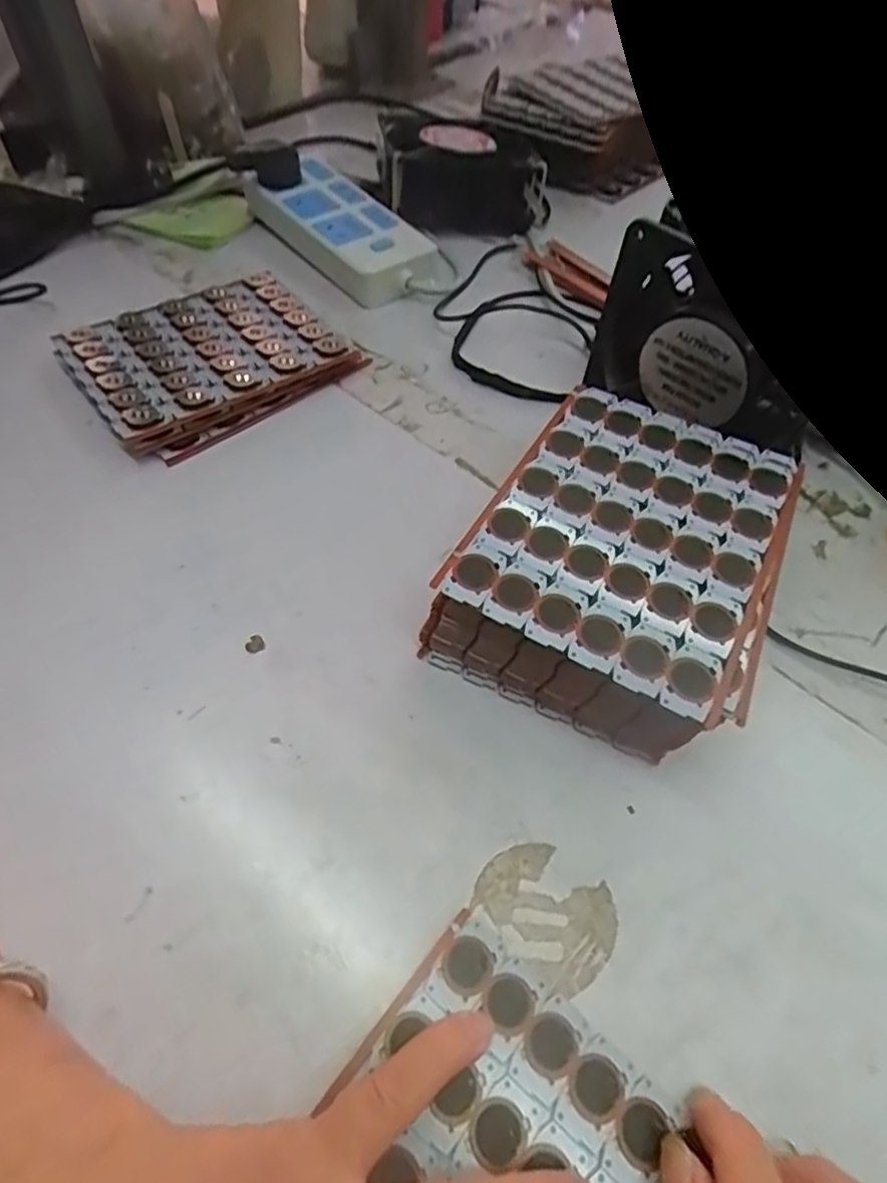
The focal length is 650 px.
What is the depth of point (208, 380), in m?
0.39
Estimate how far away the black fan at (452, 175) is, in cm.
53.4
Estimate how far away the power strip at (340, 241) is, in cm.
48.9
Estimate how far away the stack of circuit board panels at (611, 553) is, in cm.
30.4
